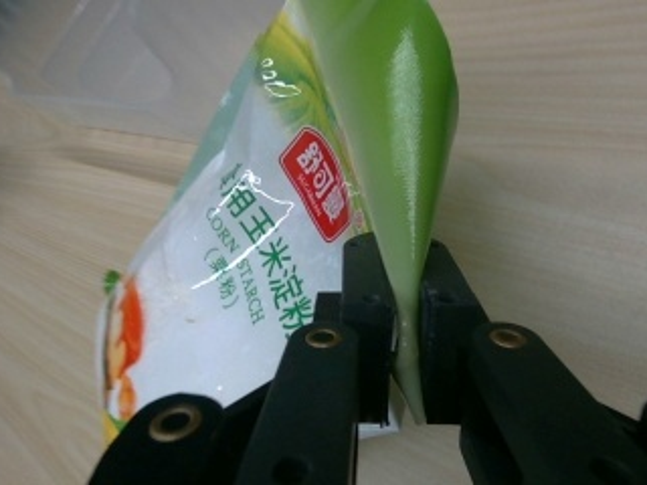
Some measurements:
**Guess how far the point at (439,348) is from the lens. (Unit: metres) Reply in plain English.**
Looking through the camera, the point at (439,348) is about 0.075 metres away.

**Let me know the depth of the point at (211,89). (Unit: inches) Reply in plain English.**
The z-distance from the camera to the point at (211,89) is 9.7 inches.

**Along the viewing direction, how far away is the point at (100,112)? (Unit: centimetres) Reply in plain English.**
Relative to the camera, the point at (100,112) sits at a depth of 29.4 centimetres.

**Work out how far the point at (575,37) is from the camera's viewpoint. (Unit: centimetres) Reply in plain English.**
The point at (575,37) appears at a camera distance of 18.9 centimetres.

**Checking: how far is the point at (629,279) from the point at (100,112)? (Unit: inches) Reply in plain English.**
distance from the point at (629,279) to the point at (100,112) is roughly 12.1 inches

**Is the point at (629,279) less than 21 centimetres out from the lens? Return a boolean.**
True

